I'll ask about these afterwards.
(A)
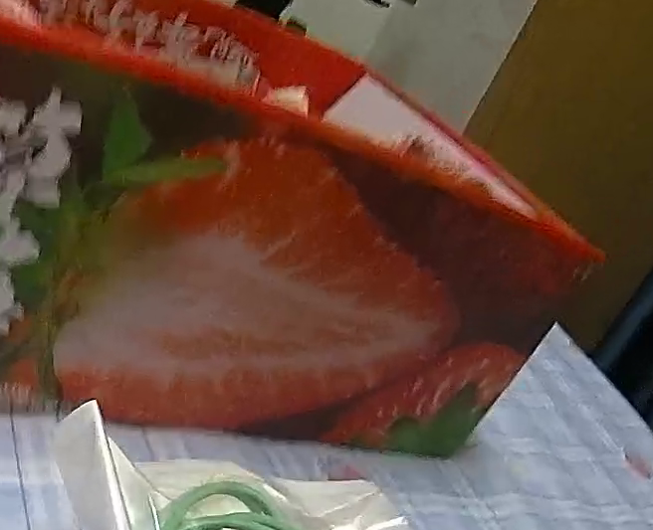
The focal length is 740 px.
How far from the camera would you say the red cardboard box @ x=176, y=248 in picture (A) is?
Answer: The distance from the camera to the red cardboard box @ x=176, y=248 in picture (A) is 22.7 centimetres.
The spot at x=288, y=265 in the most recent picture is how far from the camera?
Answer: From the look of it, the spot at x=288, y=265 in the most recent picture is 24.9 centimetres from the camera.
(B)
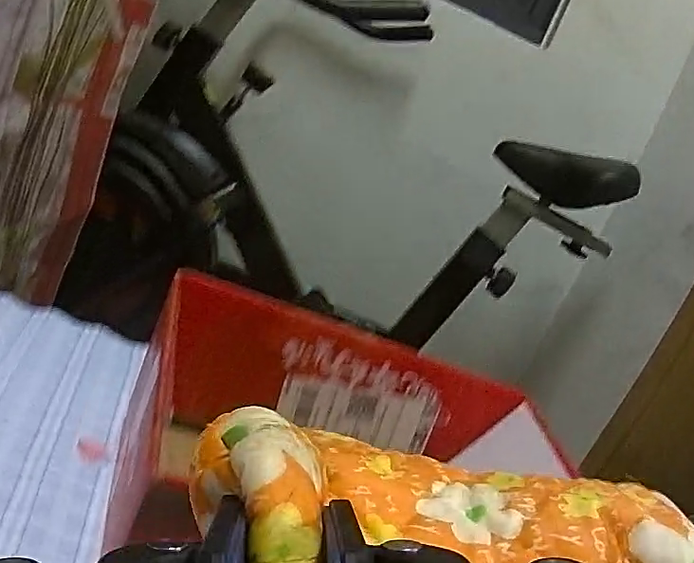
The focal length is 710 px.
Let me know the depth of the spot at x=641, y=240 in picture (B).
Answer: The distance between the lens and the spot at x=641, y=240 in picture (B) is 120.6 centimetres.
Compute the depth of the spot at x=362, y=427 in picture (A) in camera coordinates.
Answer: The range from the camera to the spot at x=362, y=427 in picture (A) is 31.8 centimetres.
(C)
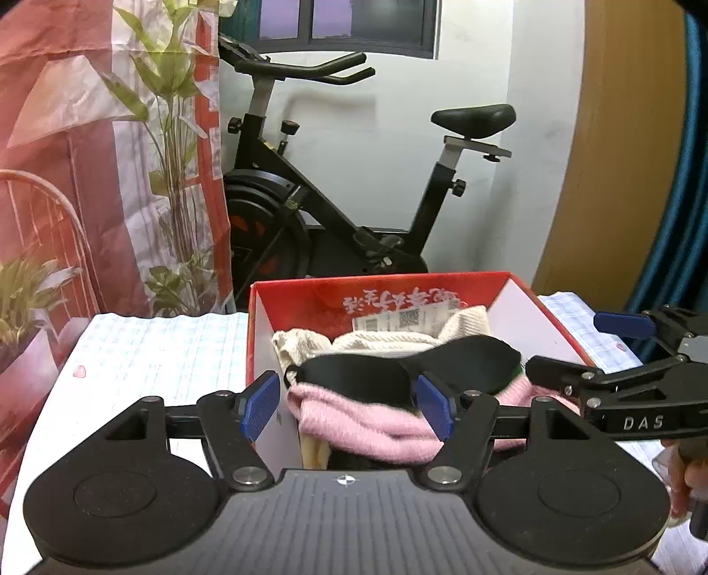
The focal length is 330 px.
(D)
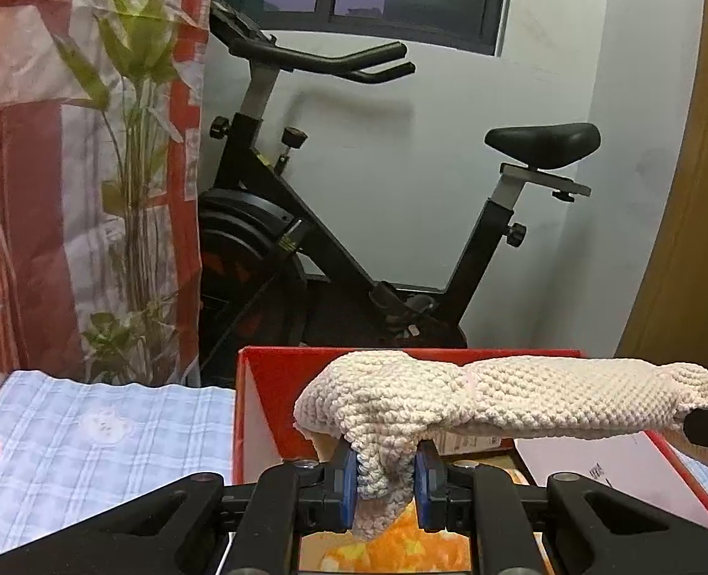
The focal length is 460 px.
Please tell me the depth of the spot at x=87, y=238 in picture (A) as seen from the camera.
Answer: The range from the camera to the spot at x=87, y=238 in picture (A) is 21.1 centimetres.
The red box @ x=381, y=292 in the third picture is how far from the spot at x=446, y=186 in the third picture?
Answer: The segment joining the spot at x=446, y=186 in the third picture and the red box @ x=381, y=292 in the third picture has a length of 68.6 centimetres.
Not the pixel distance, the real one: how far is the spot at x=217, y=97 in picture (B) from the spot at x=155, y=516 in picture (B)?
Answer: Going straight from the spot at x=217, y=97 in picture (B) to the spot at x=155, y=516 in picture (B) covers 99.5 centimetres.
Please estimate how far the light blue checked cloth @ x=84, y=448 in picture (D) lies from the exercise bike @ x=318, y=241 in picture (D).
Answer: distance from the light blue checked cloth @ x=84, y=448 in picture (D) to the exercise bike @ x=318, y=241 in picture (D) is roughly 74.2 centimetres
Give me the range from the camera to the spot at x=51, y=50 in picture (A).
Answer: Along the camera's viewing axis, the spot at x=51, y=50 in picture (A) is 17.6 centimetres out.
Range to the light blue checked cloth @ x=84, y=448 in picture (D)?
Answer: The light blue checked cloth @ x=84, y=448 in picture (D) is at a depth of 37.7 centimetres.
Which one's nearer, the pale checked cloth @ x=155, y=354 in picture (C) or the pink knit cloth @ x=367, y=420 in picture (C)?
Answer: Comparing how far the pale checked cloth @ x=155, y=354 in picture (C) and the pink knit cloth @ x=367, y=420 in picture (C) are from the camera, the nearer is the pink knit cloth.
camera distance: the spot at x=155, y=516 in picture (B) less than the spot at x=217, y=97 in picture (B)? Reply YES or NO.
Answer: YES
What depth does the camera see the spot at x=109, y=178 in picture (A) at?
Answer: The range from the camera to the spot at x=109, y=178 in picture (A) is 20.3 centimetres.
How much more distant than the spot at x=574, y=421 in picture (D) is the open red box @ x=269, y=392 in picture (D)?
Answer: The depth of the open red box @ x=269, y=392 in picture (D) minus the depth of the spot at x=574, y=421 in picture (D) comes out to 21.2 centimetres.
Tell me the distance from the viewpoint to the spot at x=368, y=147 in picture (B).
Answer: The distance between the lens and the spot at x=368, y=147 in picture (B) is 142.4 centimetres.
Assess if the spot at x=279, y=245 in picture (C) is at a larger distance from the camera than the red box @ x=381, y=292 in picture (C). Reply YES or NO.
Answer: YES
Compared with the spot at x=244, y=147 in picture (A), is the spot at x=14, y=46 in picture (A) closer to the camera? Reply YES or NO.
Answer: YES
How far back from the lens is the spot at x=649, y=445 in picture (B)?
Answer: Along the camera's viewing axis, the spot at x=649, y=445 in picture (B) is 88.4 centimetres out.
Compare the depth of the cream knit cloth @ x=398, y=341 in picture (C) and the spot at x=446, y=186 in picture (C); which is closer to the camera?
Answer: Between the cream knit cloth @ x=398, y=341 in picture (C) and the spot at x=446, y=186 in picture (C), the one closer to the camera is the cream knit cloth @ x=398, y=341 in picture (C).
